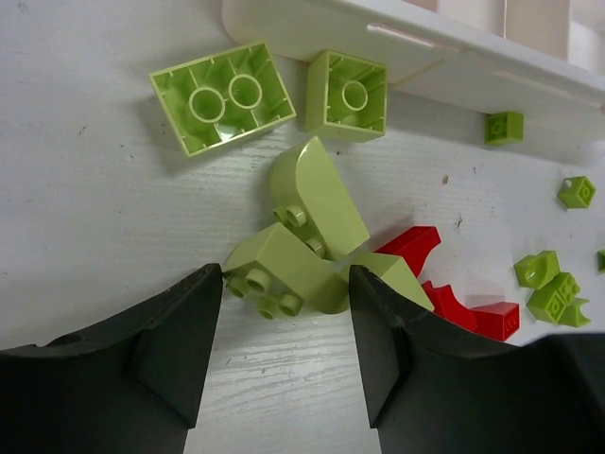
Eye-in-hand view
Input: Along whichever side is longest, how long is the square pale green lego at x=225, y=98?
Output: about 4.6 centimeters
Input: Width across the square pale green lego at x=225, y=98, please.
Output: about 3.2 centimeters
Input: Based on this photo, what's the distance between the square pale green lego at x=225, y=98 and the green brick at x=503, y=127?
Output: about 16.4 centimeters
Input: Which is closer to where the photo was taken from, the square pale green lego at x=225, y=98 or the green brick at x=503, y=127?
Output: the square pale green lego
